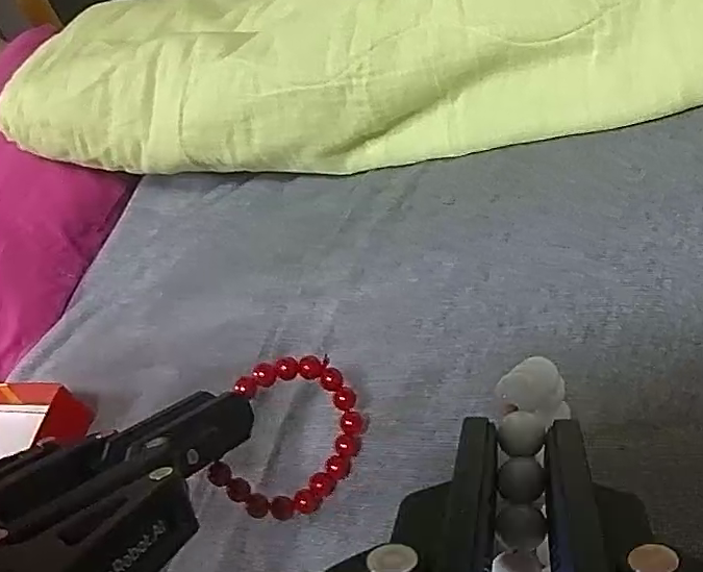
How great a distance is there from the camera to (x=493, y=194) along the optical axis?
0.320 meters

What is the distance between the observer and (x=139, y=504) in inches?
5.84

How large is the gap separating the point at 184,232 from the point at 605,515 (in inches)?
18.10

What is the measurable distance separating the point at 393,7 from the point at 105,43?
0.978ft

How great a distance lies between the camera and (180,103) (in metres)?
0.447

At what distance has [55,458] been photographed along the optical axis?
0.205 m

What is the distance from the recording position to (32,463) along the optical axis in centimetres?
20.7

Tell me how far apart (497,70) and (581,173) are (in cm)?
8.8

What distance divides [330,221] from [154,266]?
17.6 centimetres

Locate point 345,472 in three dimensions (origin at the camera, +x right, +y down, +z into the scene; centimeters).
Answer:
(-0.4, 7.2, 24.3)

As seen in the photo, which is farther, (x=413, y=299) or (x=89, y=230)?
(x=89, y=230)

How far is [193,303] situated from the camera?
1.370 ft

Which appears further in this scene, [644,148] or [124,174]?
[124,174]

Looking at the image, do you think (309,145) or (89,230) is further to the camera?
(89,230)

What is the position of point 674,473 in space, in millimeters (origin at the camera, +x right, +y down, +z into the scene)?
(93, 57, 166)

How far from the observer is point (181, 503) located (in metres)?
0.161

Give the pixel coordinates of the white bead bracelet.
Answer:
[522, 512]

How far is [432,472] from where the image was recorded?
220 mm
